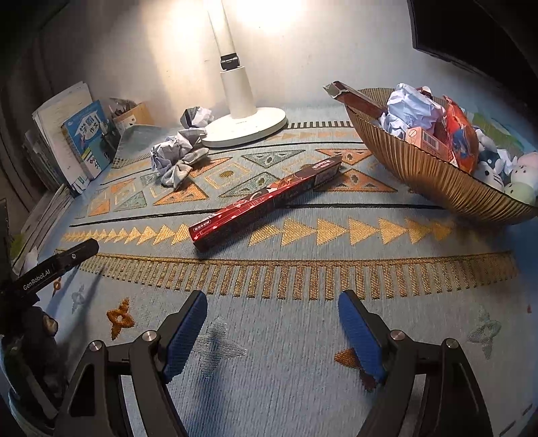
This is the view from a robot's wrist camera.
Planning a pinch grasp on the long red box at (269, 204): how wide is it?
2.2 cm
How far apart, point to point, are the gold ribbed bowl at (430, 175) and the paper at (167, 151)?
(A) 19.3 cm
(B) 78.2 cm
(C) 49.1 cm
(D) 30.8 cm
(D)
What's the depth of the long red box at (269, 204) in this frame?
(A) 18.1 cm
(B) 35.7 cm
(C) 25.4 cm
(A)
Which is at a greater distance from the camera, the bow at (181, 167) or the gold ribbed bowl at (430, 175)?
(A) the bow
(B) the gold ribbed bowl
(A)
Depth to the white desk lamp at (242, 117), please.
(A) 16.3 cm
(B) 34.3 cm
(B)
